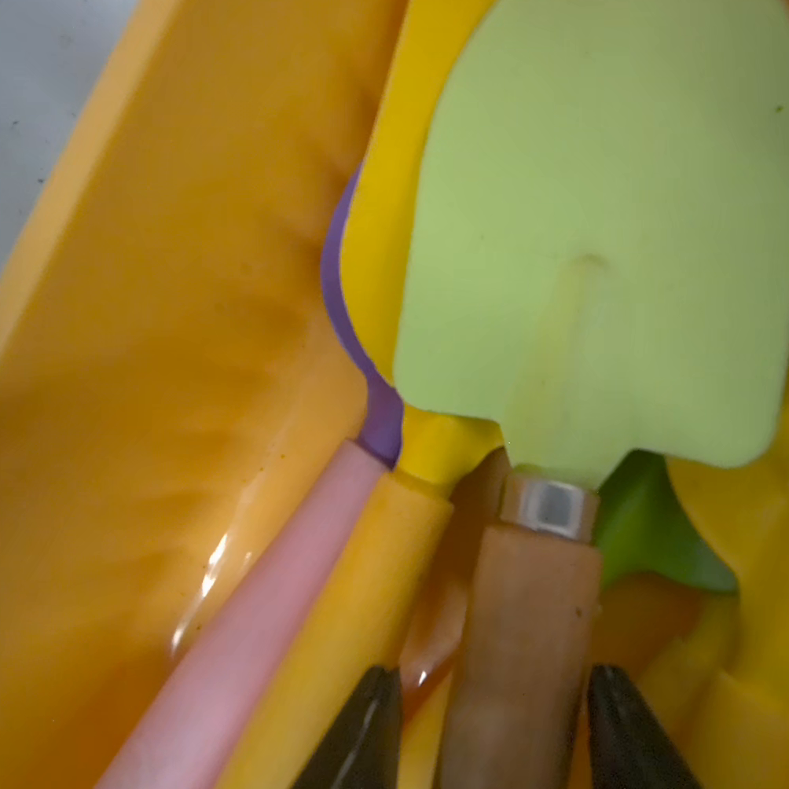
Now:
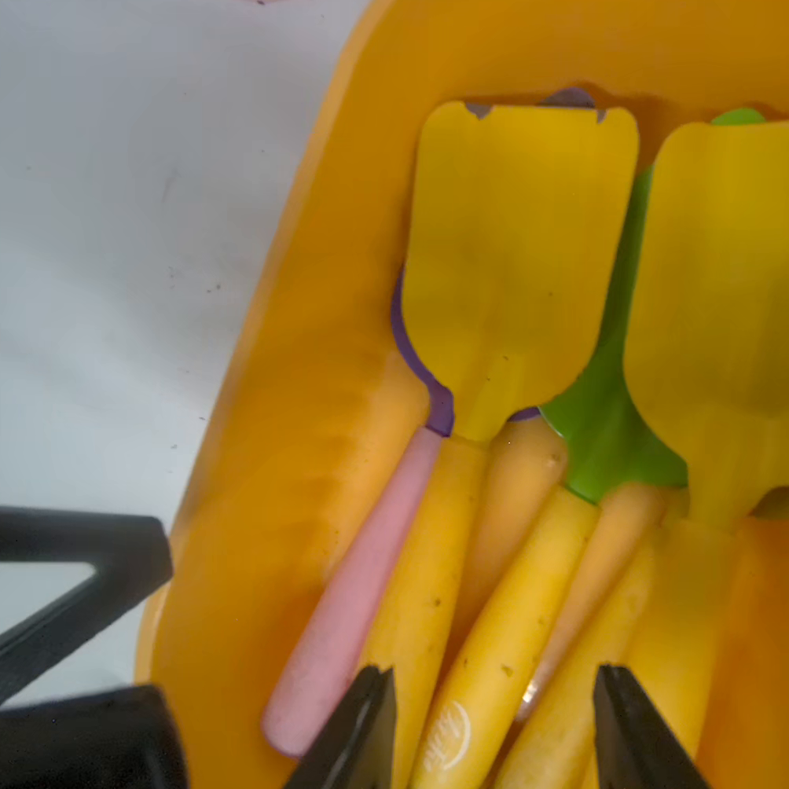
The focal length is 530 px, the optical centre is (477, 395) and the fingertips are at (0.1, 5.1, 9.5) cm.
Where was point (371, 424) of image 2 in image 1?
[275, 414]
